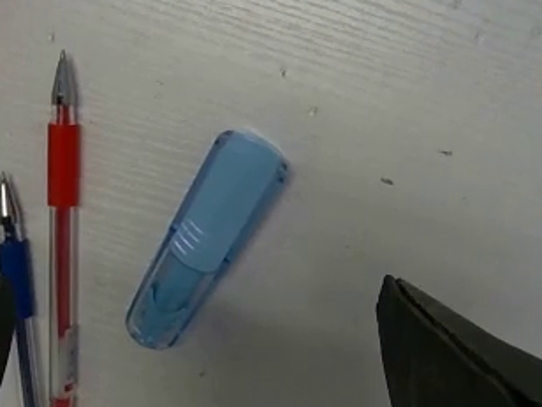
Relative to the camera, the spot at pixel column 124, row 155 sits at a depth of 24.5 cm.
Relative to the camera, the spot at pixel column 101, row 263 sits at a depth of 25.2 cm.
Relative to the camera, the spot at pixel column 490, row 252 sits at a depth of 24.6 cm.
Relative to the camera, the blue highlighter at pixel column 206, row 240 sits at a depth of 23.7 cm.
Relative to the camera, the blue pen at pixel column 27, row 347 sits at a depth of 25.6 cm.
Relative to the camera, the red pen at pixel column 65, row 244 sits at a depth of 24.9 cm.
